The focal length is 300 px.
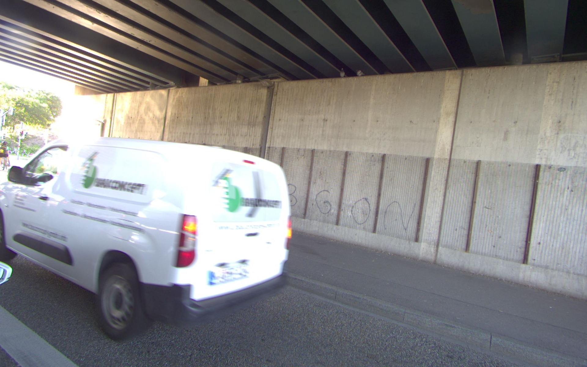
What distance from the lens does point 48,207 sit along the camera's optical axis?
338cm

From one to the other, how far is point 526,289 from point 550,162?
252 centimetres

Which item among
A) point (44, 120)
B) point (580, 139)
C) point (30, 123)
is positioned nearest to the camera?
point (580, 139)

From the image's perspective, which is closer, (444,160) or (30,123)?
(444,160)

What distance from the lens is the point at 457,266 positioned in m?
6.89

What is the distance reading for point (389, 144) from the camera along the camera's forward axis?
308 inches

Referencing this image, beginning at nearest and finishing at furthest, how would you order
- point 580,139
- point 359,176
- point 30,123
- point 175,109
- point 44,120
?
point 580,139 → point 359,176 → point 175,109 → point 30,123 → point 44,120

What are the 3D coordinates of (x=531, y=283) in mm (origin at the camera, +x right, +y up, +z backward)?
(4860, -1820, -6193)

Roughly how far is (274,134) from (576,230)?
25.1ft

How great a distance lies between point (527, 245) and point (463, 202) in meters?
1.44

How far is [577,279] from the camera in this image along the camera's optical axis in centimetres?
583

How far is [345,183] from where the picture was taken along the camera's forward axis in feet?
27.5

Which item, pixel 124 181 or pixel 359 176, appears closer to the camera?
pixel 124 181

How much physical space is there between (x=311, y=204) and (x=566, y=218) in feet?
18.7

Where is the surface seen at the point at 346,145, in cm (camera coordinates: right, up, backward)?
(146, 125, -843)

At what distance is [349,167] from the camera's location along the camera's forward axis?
329 inches

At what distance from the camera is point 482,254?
21.8ft

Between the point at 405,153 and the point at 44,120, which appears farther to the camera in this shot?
the point at 44,120

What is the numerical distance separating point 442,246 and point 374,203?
1.88 m

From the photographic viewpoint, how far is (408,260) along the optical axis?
716 cm

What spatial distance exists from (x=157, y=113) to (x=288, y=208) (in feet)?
38.2

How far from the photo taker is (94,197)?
3.02 metres

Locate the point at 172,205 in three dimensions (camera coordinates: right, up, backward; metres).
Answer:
(-1.01, -0.11, -2.48)
